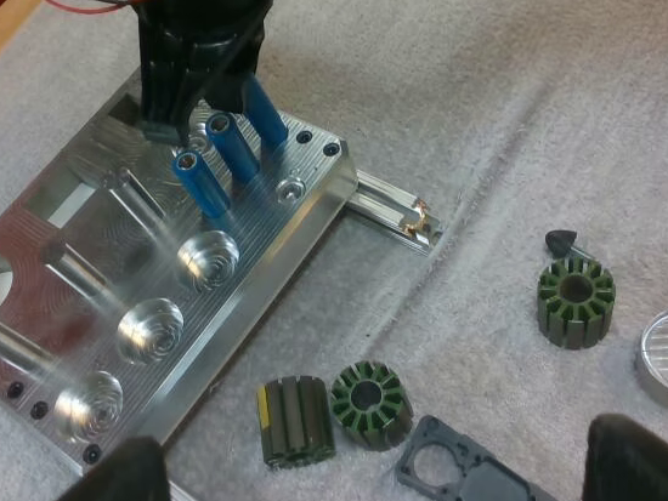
Guess how far point (640, 348) is from the lens. Answer in millimeters. A rough figure will do. Answer in JSON.
Answer: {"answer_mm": 375}
Please tell me the depth of point (405, 215) as seen from the camera. Answer in millimeters. A rough figure will do. Answer in JSON.
Answer: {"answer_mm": 456}
Could you estimate how far point (587, 106) is from the camera? Answer in millimeters. A rough figure will do. Answer in JSON.
Answer: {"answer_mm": 483}
